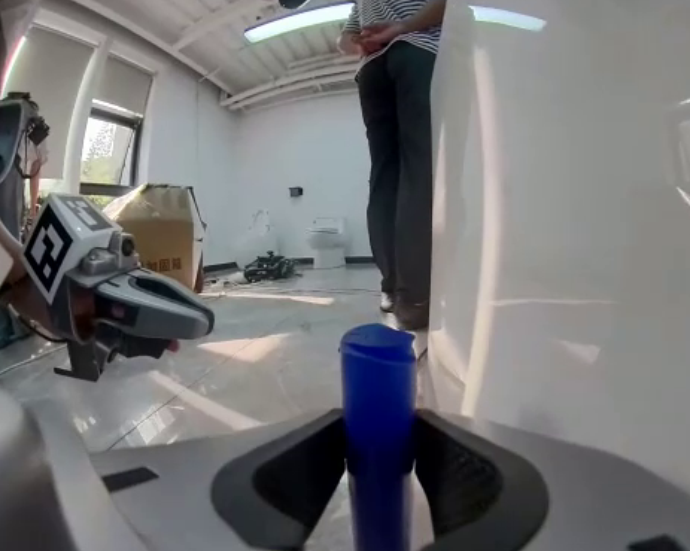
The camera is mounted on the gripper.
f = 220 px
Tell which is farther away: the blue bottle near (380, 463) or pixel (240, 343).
Pixel (240, 343)

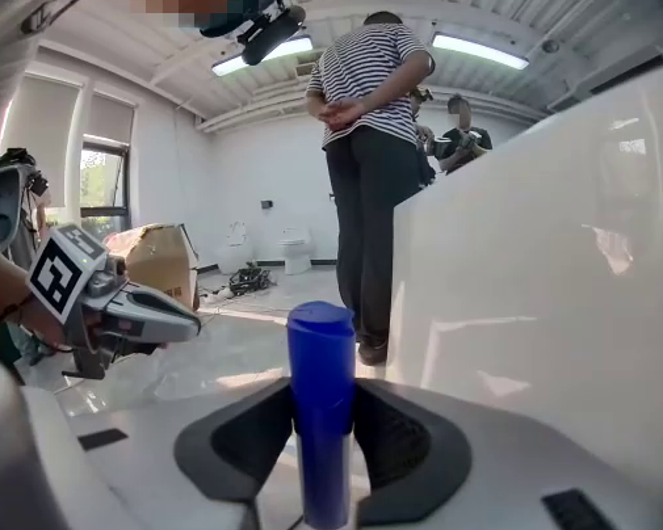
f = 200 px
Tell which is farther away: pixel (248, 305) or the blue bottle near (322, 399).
Pixel (248, 305)

